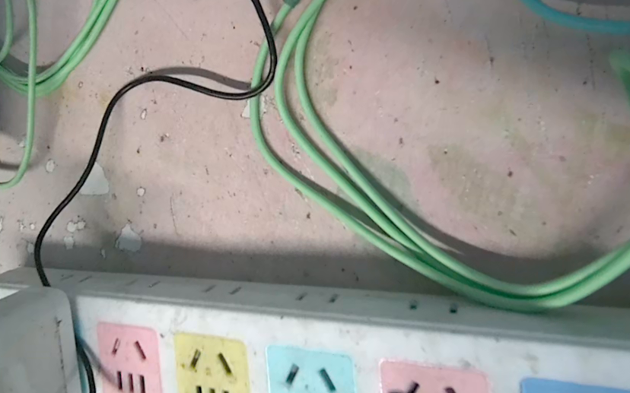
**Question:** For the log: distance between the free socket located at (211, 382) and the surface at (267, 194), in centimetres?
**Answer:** Around 7.4 cm

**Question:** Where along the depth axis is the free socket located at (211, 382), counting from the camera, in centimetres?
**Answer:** Around 21.1 cm

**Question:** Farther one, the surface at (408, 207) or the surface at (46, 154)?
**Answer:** The surface at (46, 154)

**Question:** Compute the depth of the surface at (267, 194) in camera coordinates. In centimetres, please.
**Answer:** Around 22.4 cm

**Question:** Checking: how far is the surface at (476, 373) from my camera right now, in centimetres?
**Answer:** Around 17.7 cm

